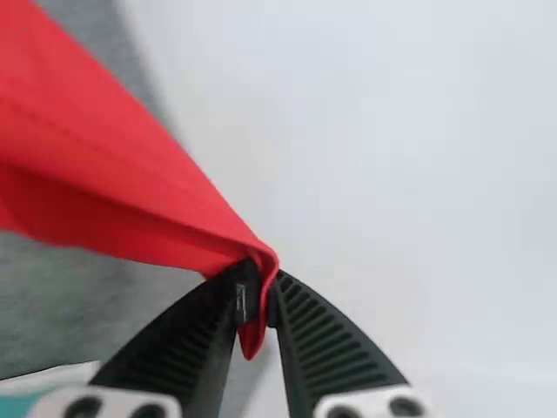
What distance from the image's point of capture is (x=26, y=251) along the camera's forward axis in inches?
12.40

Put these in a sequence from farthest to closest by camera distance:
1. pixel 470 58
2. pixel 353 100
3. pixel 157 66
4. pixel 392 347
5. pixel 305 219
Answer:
pixel 392 347, pixel 305 219, pixel 157 66, pixel 353 100, pixel 470 58

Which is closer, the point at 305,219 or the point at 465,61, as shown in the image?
the point at 465,61

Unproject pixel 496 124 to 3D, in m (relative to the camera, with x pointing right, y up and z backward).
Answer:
(0.188, 0.077, -0.354)

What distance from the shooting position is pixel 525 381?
540 millimetres

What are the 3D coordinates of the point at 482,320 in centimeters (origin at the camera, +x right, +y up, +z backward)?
(24.8, -14.1, -50.0)

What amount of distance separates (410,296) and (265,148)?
0.267m

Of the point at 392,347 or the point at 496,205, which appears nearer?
the point at 496,205

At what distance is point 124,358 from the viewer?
0.278 ft

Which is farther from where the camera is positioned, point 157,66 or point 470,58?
point 157,66

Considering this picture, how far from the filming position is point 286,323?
0.343ft

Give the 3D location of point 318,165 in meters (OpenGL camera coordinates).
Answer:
(0.034, 0.050, -0.438)

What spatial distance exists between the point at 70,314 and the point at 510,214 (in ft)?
1.418

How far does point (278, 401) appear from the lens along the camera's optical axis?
611 mm

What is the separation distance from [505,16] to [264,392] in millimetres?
580

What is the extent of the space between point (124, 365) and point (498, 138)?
0.372 m

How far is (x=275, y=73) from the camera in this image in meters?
0.394

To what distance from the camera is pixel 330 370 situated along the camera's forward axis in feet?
0.287

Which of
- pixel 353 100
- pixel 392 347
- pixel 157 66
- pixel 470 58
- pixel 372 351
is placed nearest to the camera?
pixel 372 351

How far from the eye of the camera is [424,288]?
0.496 metres

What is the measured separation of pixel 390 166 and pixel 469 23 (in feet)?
0.482

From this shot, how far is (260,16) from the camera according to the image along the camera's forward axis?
36.7cm
